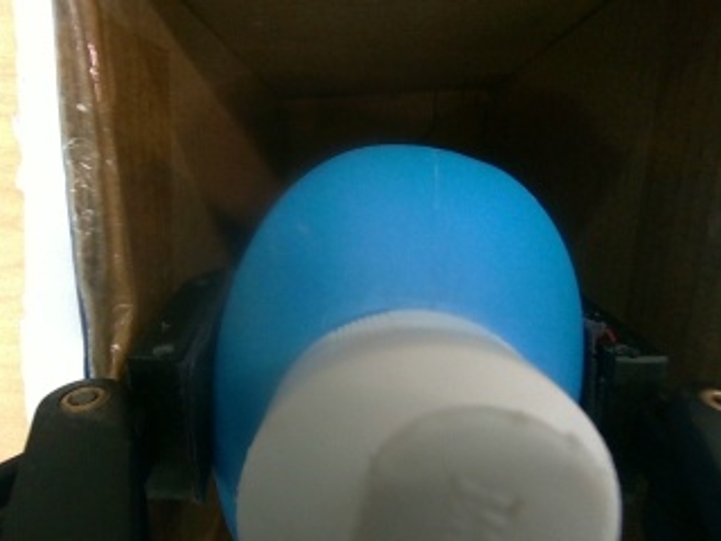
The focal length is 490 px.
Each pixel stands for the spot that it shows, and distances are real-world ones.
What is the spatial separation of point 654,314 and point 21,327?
0.979ft

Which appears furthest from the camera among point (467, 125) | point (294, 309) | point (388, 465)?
point (467, 125)

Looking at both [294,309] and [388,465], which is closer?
[388,465]

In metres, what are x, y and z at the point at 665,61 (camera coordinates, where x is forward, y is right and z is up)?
(0.095, 0.056, 0.039)

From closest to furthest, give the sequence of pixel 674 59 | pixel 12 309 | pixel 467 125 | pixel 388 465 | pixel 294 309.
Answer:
pixel 388 465 < pixel 294 309 < pixel 674 59 < pixel 467 125 < pixel 12 309

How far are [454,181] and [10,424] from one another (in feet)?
1.022

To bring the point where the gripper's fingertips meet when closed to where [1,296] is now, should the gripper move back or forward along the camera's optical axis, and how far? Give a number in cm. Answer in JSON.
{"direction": "forward", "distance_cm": 14.4}

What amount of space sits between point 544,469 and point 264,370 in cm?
3.8

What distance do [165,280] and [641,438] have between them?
0.077m

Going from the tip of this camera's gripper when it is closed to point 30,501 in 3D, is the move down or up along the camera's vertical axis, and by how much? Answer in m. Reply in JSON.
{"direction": "down", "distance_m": 0.018}

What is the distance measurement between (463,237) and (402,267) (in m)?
0.010

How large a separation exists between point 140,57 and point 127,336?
0.046 metres

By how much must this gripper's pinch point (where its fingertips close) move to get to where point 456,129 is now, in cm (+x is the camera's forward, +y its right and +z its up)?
(11.4, 4.3, 7.2)

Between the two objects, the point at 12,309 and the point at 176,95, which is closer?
the point at 176,95

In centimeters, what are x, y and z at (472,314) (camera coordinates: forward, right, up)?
(7.1, 1.6, -0.6)

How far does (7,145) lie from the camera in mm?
245

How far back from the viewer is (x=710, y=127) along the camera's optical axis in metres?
0.082

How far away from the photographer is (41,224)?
0.247 metres

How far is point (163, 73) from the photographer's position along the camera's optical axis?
0.088 m

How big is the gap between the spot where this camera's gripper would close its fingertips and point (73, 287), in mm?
208

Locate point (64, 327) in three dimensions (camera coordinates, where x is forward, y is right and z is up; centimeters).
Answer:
(25.7, -16.4, -3.2)

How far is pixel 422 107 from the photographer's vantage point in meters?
0.225

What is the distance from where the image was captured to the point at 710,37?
0.083 metres

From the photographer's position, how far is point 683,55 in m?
0.089

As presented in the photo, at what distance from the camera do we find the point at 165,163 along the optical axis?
3.57 inches

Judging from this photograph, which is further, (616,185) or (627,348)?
(616,185)

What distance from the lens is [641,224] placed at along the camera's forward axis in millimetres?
102
